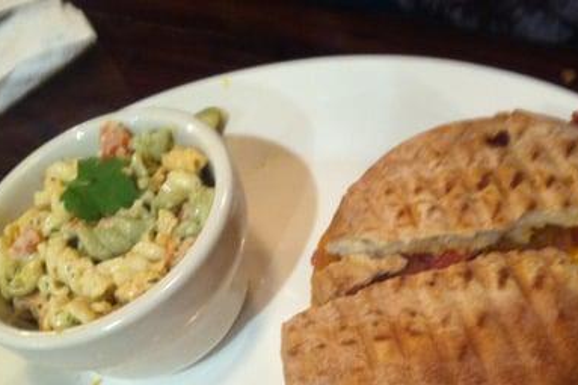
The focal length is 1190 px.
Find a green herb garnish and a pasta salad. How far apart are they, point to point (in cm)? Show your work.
Green herb garnish: pixel (100, 189), depth ≈ 45.1 cm
Pasta salad: pixel (100, 228), depth ≈ 44.8 cm
Difference across the image ≈ 1.5 cm
Depth difference = 45.1 − 44.8 = 0.3 cm
Straight-line distance = √(difference across the image² + depth difference²) = √(1.5² + 0.3²) = 1.5 cm
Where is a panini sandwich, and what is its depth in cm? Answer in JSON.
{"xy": [456, 302], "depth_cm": 41.6}
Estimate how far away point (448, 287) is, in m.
0.421
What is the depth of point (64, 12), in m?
0.596
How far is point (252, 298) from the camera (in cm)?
48.1
